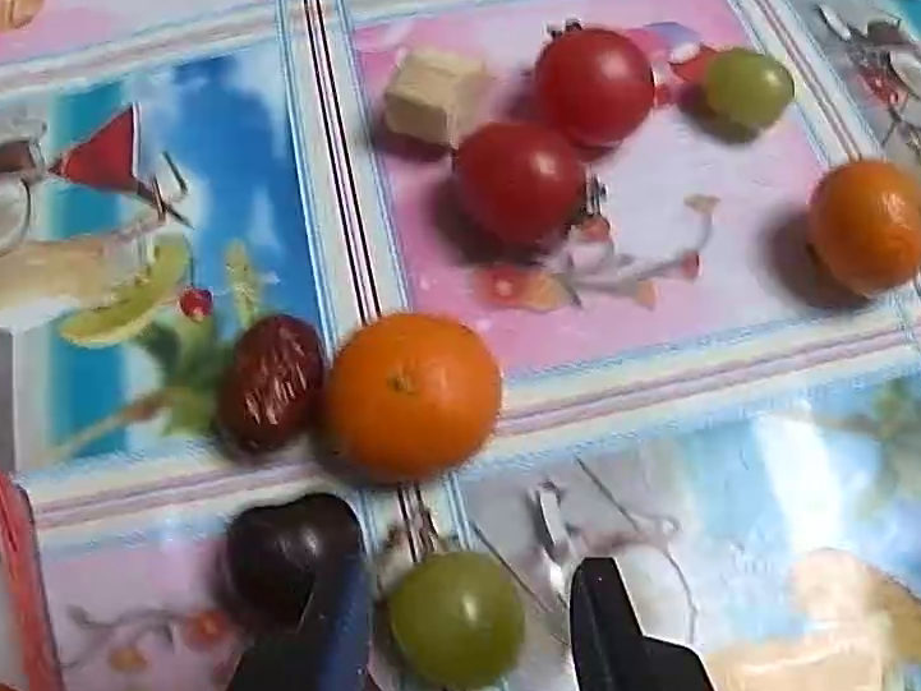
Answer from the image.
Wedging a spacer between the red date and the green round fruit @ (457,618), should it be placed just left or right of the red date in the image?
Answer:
right
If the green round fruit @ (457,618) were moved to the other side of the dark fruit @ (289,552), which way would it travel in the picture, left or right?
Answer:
left
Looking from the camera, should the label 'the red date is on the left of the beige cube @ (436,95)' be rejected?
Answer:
no
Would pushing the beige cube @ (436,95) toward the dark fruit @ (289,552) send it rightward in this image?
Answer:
no
